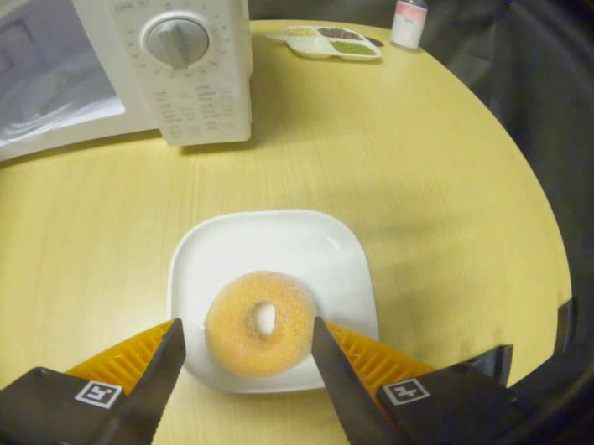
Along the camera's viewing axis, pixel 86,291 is 164 millimetres out.
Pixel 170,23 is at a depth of 105 millimetres.
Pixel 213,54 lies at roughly 140 millimetres from the camera.
